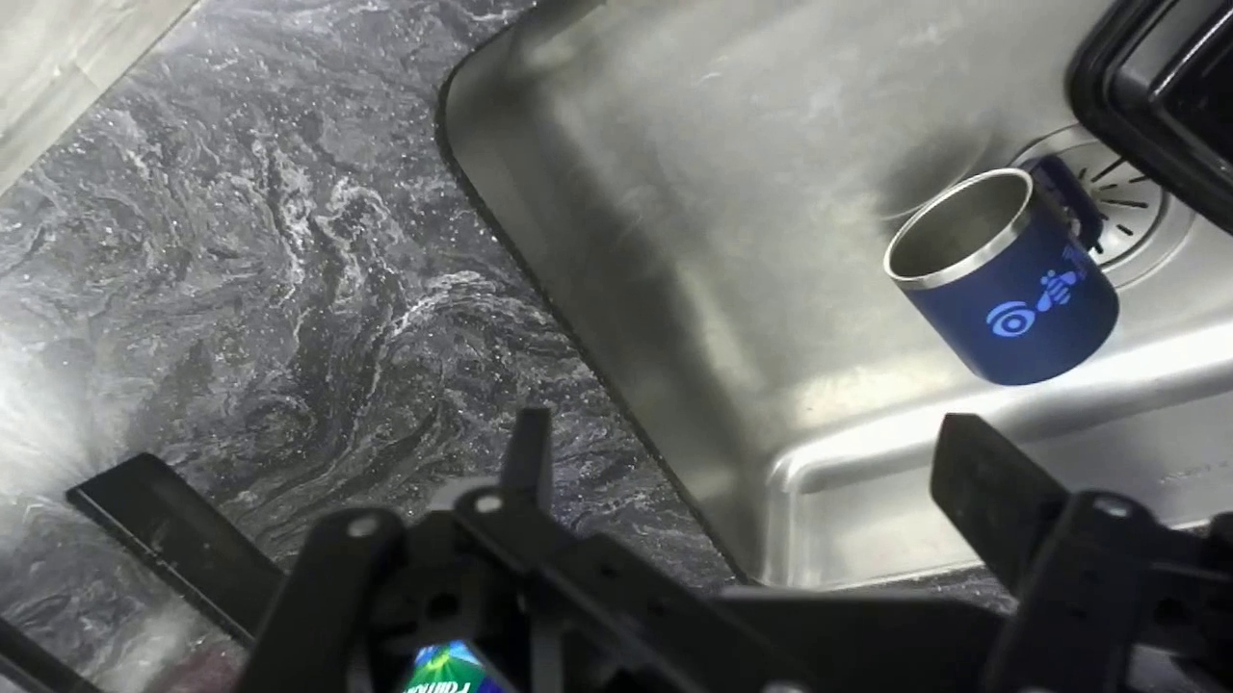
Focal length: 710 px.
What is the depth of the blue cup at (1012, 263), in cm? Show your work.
Real size ~ 12.8 cm
Edge pixels: (951, 187), (1087, 357)
Apparent size = sqrt((1087 - 951)**2 + (357 - 187)**2) = 218 px
Depth = focal length * real size / apparent size = 710 * 12.8 / 218 = 41.7 cm
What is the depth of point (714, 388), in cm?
55.4
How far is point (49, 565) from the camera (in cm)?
69.5
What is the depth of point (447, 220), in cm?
37.8
